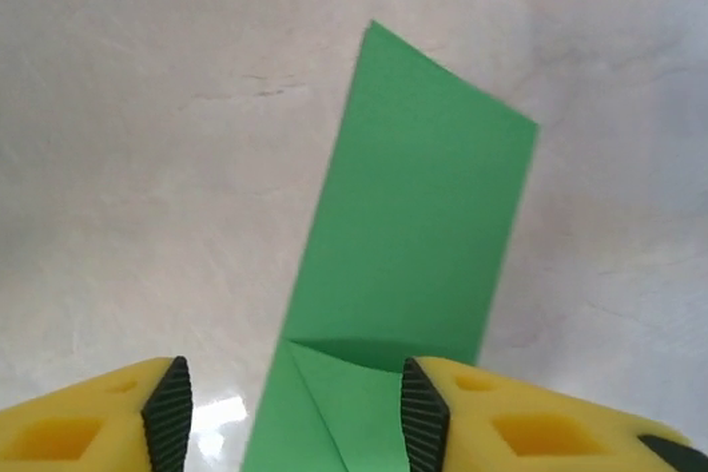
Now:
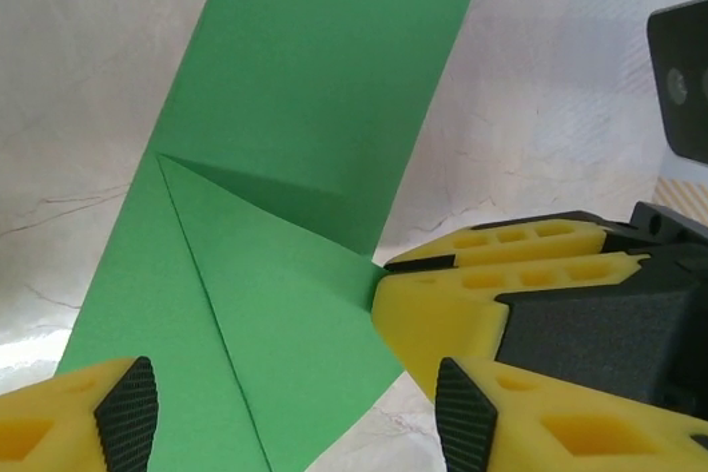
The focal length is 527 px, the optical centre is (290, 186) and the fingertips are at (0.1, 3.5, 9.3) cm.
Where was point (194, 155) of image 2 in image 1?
[314, 335]
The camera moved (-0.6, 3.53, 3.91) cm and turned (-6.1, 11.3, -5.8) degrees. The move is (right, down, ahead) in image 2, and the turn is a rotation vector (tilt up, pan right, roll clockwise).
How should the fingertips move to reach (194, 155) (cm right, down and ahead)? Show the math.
In image 1: (314, 335)
Lens distortion: small
With the camera's turn undone = (314, 335) rotated by (6.1, -11.3, 5.8) degrees = (198, 274)
Shift in y = 274 - 155 = 119 px
Pixels from centre = 274 - 186 = 88 px
Depth = (focal length * move down - pixels from centre * move ahead) / shift = (527 * 3.53 - 88 * 3.91) / 119 = (1860.31 - 344.08) / 119 = 1516.23 / 119 = 12.7 cm
Right of the camera = (x - centre x) * depth / focal length = (194 - 290) * 12.7 / 527 = -2.3 cm
Down from the camera = (y - centre y) * depth / focal length = (155 - 186) * 12.7 / 527 = -0.7 cm
From the fingertips = (right, down, depth) - fingertips = (-2.3, -0.7, 12.7) - (0.1, 3.5, 9.3) = (-2.4, -4.2, 3.4) cm
If I closed now, would that point be between the fingertips? no
